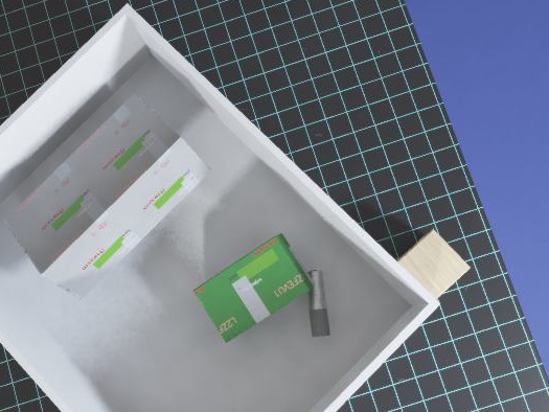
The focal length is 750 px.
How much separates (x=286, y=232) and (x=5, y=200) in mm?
307

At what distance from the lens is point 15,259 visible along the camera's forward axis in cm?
80.0

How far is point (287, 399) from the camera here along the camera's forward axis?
76.3 centimetres

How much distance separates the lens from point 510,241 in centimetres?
164.7

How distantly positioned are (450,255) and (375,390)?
0.513ft

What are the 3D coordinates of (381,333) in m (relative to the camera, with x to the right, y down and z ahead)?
(0.107, 0.128, 0.768)

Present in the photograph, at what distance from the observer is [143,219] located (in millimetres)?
738

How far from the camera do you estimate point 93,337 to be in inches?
30.83

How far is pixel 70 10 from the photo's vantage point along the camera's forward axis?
33.13 inches

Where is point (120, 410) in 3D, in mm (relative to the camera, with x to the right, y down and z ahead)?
(-157, 209, 771)

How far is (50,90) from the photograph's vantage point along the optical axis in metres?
0.71

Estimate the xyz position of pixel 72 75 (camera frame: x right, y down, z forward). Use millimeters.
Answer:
(-195, -126, 720)

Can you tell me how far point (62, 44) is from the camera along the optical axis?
836 millimetres

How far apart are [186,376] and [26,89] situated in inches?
14.28

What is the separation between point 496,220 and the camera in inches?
65.16
